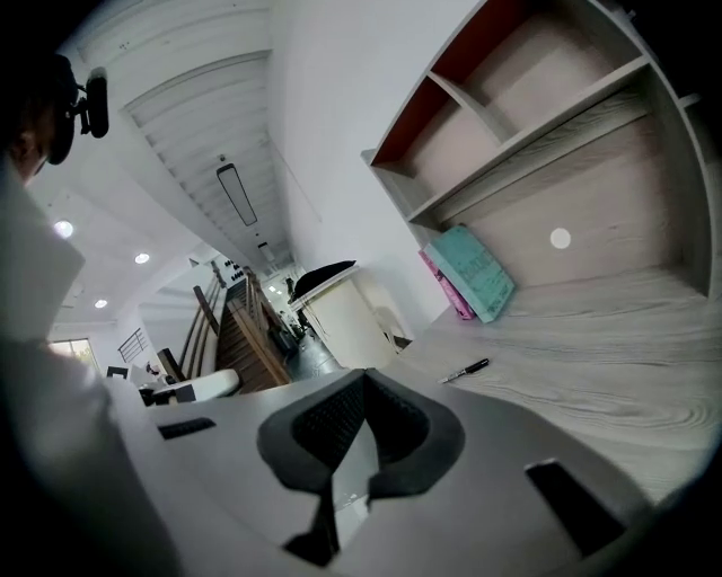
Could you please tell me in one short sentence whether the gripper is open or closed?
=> The gripper looks open, with a gap between its two fingers.
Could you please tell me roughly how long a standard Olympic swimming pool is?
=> 50 metres
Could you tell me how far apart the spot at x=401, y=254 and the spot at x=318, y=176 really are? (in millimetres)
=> ~809 mm
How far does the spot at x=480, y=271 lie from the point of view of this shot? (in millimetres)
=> ~403 mm
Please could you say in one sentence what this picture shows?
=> A fisheye view from a gripper shows a wood-grain desk with shelves, a black marker-style pen and a teal and a pink item on it, with a staircase and a white-walled room in the background.
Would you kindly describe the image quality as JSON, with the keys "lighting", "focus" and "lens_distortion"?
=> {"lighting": "indoor, moderately bright with dark corners", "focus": "somewhat soft", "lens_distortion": "strong fisheye"}
